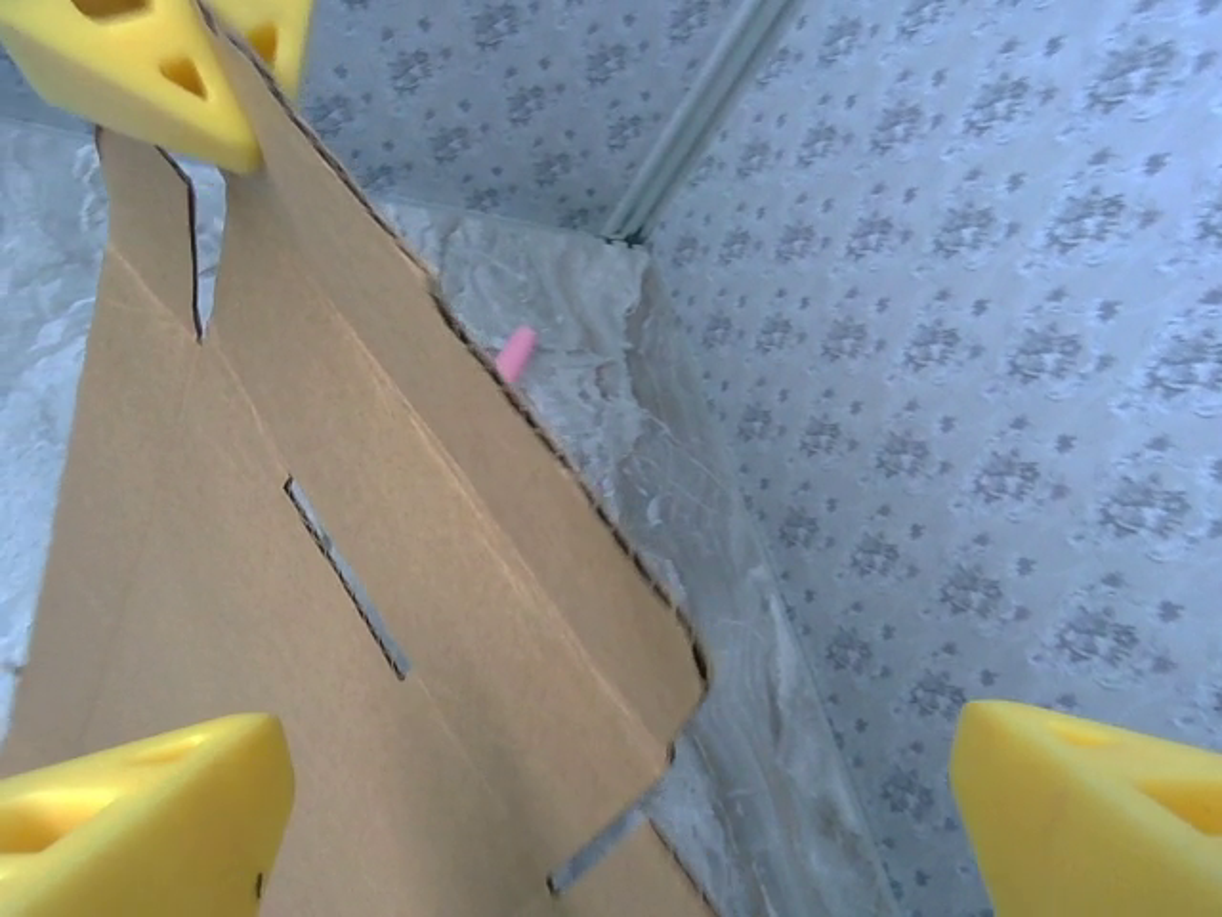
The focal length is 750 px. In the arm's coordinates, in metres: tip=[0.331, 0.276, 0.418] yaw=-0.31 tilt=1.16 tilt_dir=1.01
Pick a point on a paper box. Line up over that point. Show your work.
Paper box: at (287, 631)
Where the gripper would land: (392, 869)
Error right in the picture ≈ -0.035 m
Error up in the picture ≈ 0.053 m
Picture right, in the arm's axes = (cos(yaw), sin(yaw)) = (cos(-0.31), sin(-0.31)) = (0.952, -0.305)
Picture up, in the arm's axes = (-sin(yaw), cos(yaw)) = (0.305, 0.952)
Move = error right * picture right + error up * picture up = -0.035 * (0.952, -0.305) + 0.053 * (0.305, 0.952) = (-0.017, 0.061) m
Target = tip + move = (0.331, 0.276) + (-0.017, 0.061) = (0.314, 0.337) m
Distance to move = sqrt((-0.017)^2 + 0.061^2) = 0.063 m
Lined up to begin with (within 0.02 m)? 0.063 >= 0.02, so no
